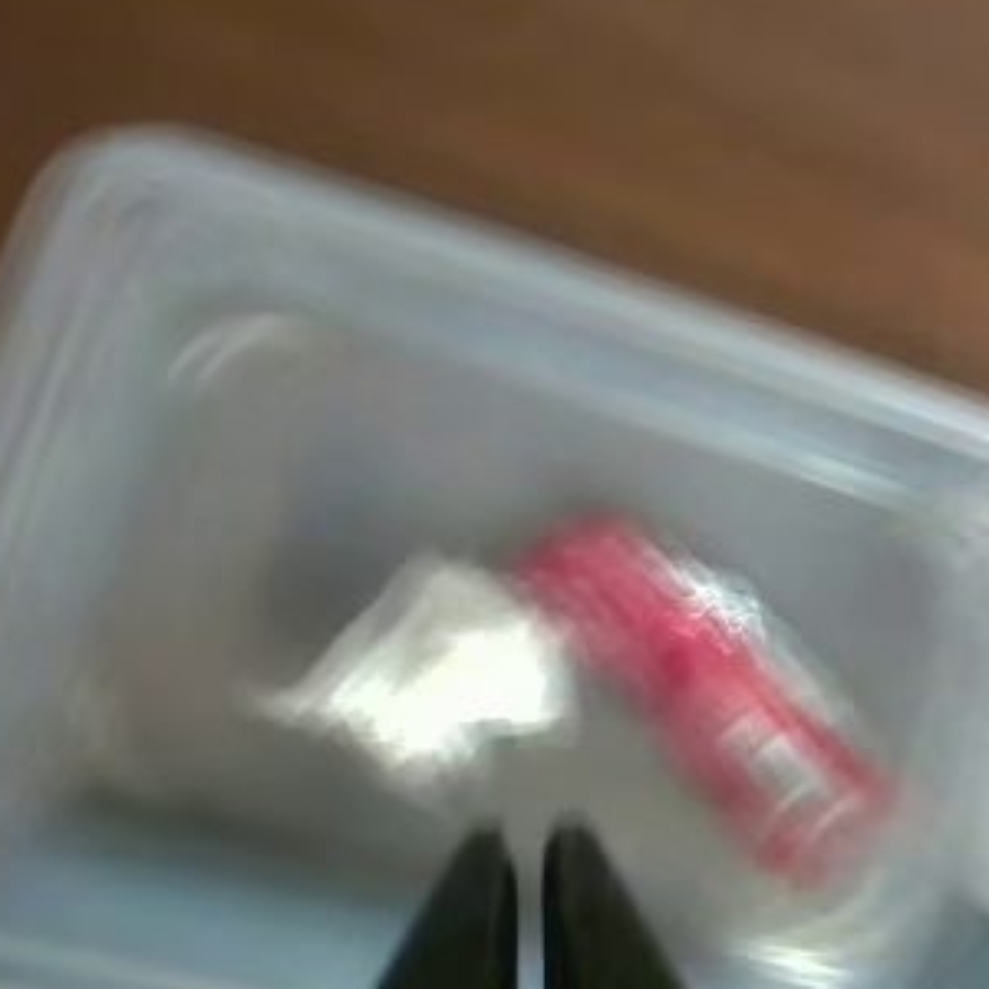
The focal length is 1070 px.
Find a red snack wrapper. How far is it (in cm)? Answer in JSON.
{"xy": [657, 618], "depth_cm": 34.1}
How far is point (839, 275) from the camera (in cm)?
35.2
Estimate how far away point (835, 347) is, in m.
0.352
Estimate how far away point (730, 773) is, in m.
0.349
